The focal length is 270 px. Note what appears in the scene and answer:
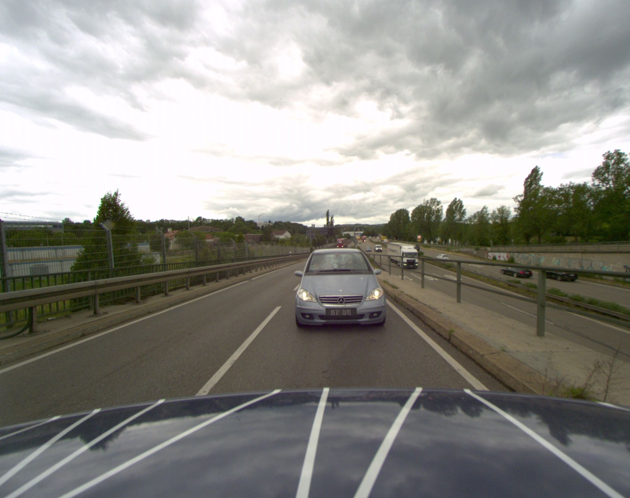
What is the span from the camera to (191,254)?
1248 centimetres

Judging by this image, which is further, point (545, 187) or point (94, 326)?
point (545, 187)

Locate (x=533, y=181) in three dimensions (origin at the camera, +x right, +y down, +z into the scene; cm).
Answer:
(5290, -1643, 6430)

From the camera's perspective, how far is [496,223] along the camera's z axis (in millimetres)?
77285

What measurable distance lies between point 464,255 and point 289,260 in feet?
171

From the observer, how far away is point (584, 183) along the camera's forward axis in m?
49.2

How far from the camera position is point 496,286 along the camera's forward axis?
30843 mm

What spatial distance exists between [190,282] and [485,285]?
32140mm

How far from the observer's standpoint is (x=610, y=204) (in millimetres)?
51264

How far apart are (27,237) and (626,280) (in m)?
48.9

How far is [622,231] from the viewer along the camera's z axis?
47.1 m

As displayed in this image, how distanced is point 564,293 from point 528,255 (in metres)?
29.4

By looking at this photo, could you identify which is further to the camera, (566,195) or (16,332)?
(566,195)

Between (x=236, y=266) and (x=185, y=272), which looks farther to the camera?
(x=236, y=266)

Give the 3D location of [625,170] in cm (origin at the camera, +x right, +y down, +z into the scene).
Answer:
(5680, -1429, 4785)

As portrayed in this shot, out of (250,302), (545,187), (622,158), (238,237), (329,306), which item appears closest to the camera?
(329,306)

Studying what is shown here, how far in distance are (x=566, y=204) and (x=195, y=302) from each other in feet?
197

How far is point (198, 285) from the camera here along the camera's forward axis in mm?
12748

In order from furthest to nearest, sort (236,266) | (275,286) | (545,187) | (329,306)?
1. (545,187)
2. (236,266)
3. (275,286)
4. (329,306)

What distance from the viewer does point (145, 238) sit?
31.4ft

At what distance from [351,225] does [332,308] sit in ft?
213

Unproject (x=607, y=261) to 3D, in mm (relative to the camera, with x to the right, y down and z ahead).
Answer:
(36569, 1589, 32665)

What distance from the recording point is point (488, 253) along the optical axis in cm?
6031
